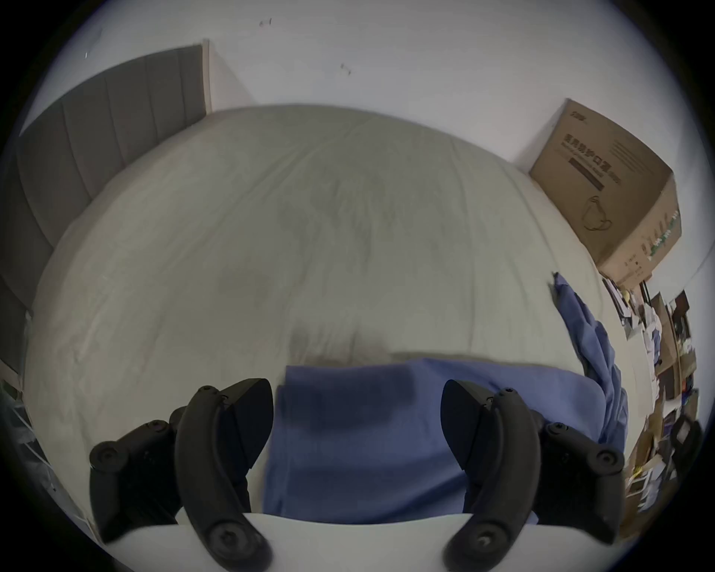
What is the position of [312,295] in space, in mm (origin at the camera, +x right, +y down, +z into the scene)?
(-36, 7, 166)

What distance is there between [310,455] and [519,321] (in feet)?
0.78

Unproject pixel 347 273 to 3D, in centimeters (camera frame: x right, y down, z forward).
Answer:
(-0.9, -1.1, 18.4)

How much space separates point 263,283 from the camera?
164 millimetres

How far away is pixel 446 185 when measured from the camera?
32.6 centimetres

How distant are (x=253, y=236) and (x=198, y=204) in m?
0.11

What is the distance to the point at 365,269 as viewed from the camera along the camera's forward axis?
190mm

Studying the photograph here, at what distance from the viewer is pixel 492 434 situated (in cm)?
5.2

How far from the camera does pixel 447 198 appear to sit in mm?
299

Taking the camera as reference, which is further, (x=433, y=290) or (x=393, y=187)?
(x=393, y=187)

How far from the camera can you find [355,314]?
16.4 centimetres

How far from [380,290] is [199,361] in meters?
0.15

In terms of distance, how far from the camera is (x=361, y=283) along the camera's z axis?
0.18 m

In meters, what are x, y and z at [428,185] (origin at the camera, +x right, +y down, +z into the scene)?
(0.116, -0.166, 0.310)

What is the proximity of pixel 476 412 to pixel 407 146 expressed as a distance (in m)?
0.52

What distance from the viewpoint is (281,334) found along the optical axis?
0.472ft

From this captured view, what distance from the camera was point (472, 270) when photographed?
21.6 centimetres

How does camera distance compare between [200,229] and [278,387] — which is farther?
[200,229]

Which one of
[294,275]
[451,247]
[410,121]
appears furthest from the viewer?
[410,121]

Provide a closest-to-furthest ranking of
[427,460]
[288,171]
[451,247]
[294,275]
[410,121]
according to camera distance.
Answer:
[427,460], [294,275], [451,247], [288,171], [410,121]

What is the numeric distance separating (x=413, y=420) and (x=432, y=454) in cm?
3.2

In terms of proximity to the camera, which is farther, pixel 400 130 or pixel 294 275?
pixel 400 130

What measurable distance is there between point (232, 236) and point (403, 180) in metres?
0.26
